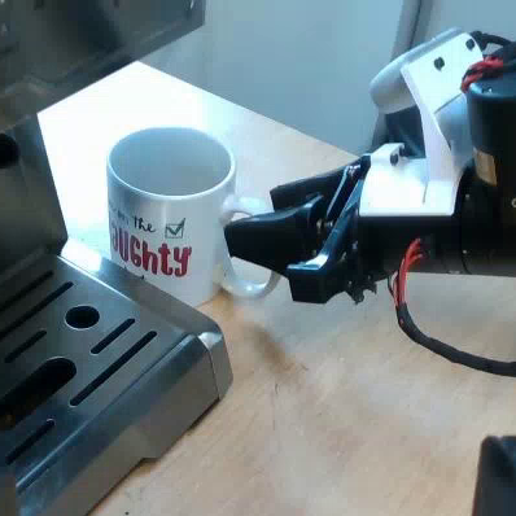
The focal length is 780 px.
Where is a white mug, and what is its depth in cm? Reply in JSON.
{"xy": [174, 200], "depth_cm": 45.6}
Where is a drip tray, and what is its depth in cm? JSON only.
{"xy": [64, 379], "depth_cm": 40.7}
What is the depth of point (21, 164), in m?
0.424
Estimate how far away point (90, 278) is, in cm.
45.9
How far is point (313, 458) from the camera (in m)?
0.448
